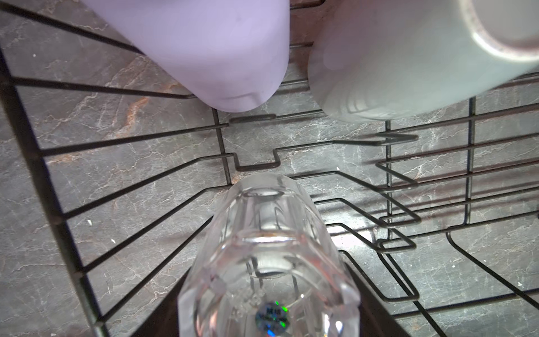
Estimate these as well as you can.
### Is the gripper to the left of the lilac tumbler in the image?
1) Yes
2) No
2

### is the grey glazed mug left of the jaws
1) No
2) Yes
1

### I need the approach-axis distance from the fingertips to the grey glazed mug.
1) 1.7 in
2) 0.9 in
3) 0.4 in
2

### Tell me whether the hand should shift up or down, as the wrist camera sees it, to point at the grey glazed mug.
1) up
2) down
1

